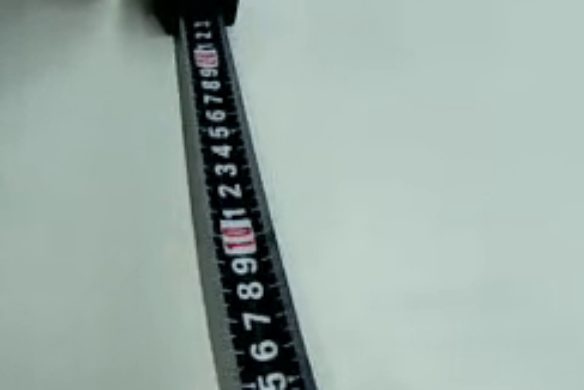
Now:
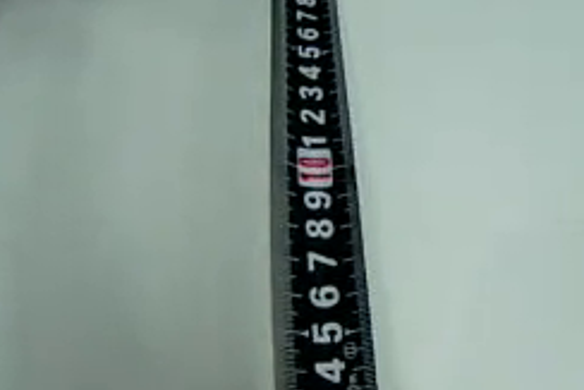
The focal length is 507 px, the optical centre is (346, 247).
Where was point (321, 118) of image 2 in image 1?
[238, 191]
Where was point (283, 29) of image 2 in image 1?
[193, 113]
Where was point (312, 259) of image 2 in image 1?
[248, 319]
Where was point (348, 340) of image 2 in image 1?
[292, 387]
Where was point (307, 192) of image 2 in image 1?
[234, 259]
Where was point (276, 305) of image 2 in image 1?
[220, 362]
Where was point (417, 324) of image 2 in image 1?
[351, 365]
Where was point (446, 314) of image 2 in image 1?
[376, 352]
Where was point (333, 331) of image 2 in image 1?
[278, 380]
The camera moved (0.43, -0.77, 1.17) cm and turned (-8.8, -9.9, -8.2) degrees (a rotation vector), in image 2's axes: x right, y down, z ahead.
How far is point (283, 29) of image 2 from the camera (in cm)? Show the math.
Same point in image 1: (193, 113)
Lens distortion: too large to triangulate
Depth ~ 17.7 cm
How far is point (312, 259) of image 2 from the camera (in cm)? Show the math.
Same point in image 1: (248, 319)
Lens distortion: small
With the camera's turn undone = (248, 319) rotated by (8.8, 9.9, 8.2) degrees = (334, 232)
Disparity in y = 232 - 259 = -27 px
Pixels from centre = 232 - 247 = -15 px
Depth = (focal length * move down - pixels from centre * move ahead) / disparity = (507 * (-0.77) - (-15) * 1.17) / (-27) = (-390.39 - (-17.55)) / (-27) = -372.84 / (-27) = 13.8 cm
